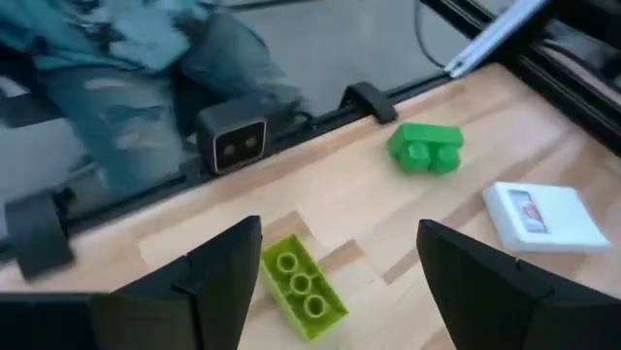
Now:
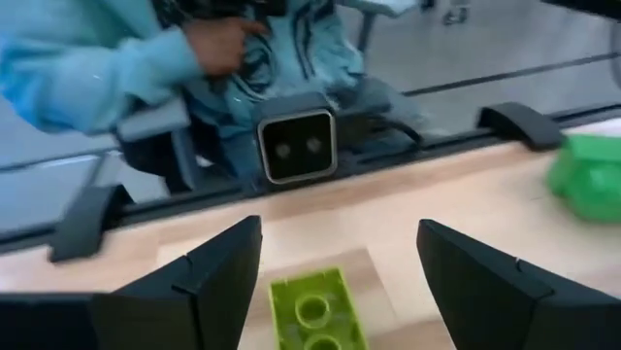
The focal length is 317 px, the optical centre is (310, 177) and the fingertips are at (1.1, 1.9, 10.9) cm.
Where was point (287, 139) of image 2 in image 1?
[233, 141]
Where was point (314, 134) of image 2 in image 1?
[252, 135]
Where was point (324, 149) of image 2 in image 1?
[257, 143]
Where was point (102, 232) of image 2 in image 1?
[67, 240]
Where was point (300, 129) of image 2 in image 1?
[242, 133]
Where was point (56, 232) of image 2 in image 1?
[13, 249]
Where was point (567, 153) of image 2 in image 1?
[399, 132]
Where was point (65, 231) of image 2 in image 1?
[22, 247]
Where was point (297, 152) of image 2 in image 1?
[238, 148]
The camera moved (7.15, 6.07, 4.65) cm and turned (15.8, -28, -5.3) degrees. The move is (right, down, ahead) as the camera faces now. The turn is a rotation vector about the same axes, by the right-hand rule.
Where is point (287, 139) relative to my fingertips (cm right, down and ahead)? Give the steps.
Same point in image 1: (233, 141)
Lens distortion: small
Without the rotation = (233, 141) rotated by (-15.8, 28, 5.3) degrees = (391, 231)
Parallax in x = 391 − 287 = 104 px
Pixels from centre = 391 − 310 = 81 px
Depth = (focal length × move right − pixels from centre × move ahead) / parallax = (317 × 7.15 − 81 × 4.65) / 104 = (2266.55 − 376.65) / 104 = 1889.9 / 104 = 18.2 cm
Right of the camera = (x − centre x) × depth / focal length = (287 − 310) × 18.2 / 317 = -1.3 cm
Down from the camera = (y − centre y) × depth / focal length = (139 − 177) × 18.2 / 317 = -2.2 cm
Offset = (right, down, depth) − fingertips = (-1.3, -2.2, 18.2) − (1.1, 1.9, 10.9) = (-2.4, -4.1, 7.3) cm
Is that point where the fingertips would close? no
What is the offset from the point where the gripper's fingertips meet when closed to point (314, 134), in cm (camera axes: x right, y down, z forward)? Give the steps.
Same point in image 1: (252, 135)
Lens distortion: small
Without the rotation = (252, 135) rotated by (-15.8, 28, 5.3) degrees = (412, 227)
Parallax in x = 412 − 314 = 98 px
Pixels from centre = 412 − 310 = 102 px
Depth = (focal length × move right − pixels from centre × move ahead) / parallax = (317 × 7.15 − 102 × 4.65) / 98 = (2266.55 − 474.3) / 98 = 1792.25 / 98 = 18.3 cm
Right of the camera = (x − centre x) × depth / focal length = (314 − 310) × 18.3 / 317 = 0.2 cm
Down from the camera = (y − centre y) × depth / focal length = (134 − 177) × 18.3 / 317 = -2.5 cm
Offset = (right, down, depth) − fingertips = (0.2, -2.5, 18.3) − (1.1, 1.9, 10.9) = (-0.9, -4.4, 7.4) cm
Is that point where the fingertips would close? no
